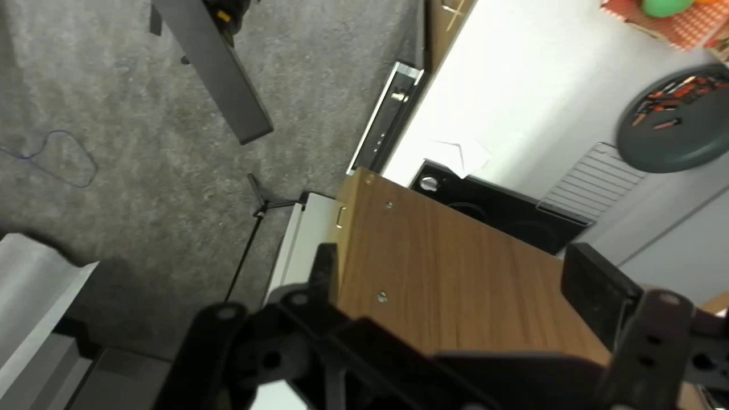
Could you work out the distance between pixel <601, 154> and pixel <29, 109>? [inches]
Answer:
My estimate is 105.2 in.
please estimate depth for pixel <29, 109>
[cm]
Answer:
221.7 cm or so.
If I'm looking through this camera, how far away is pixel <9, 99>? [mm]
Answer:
Close to 2185 mm.
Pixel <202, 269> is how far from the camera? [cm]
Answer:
The depth is 312.7 cm.
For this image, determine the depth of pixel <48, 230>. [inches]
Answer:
It's roughly 114.8 in from the lens.
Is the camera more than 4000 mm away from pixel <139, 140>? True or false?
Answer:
False
